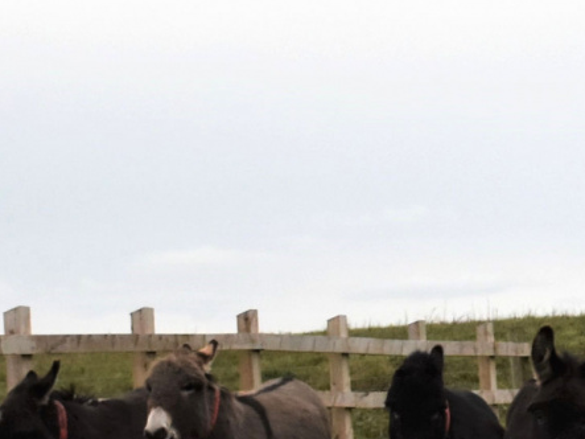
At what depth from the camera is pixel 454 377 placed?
30540 millimetres

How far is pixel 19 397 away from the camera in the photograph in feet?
34.1

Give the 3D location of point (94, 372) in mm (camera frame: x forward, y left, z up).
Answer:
(34507, 4485, -3467)

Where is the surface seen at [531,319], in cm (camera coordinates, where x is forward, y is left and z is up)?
(3621, -578, -240)

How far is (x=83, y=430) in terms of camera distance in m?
10.7

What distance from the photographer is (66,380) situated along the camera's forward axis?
32774 millimetres

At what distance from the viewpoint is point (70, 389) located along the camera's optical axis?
10935mm

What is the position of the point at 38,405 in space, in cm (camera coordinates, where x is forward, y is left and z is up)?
(1043, 173, -127)

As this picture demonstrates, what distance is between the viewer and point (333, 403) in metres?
15.8

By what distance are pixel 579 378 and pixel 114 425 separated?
13.0ft

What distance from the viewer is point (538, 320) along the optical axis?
3558 centimetres

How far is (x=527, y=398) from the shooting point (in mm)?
9227

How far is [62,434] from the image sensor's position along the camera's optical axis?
34.3 feet
